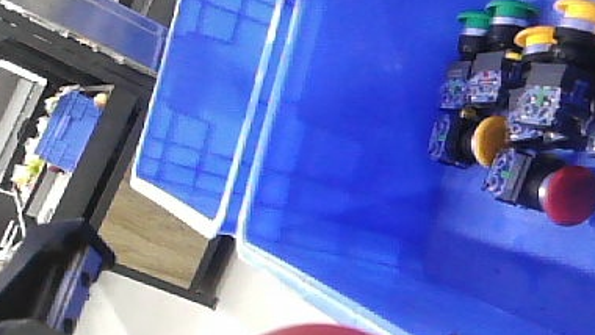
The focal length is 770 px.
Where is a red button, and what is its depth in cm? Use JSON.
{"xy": [570, 201], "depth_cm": 47.2}
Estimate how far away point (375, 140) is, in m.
0.602
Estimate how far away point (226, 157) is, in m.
1.006
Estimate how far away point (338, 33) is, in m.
0.581
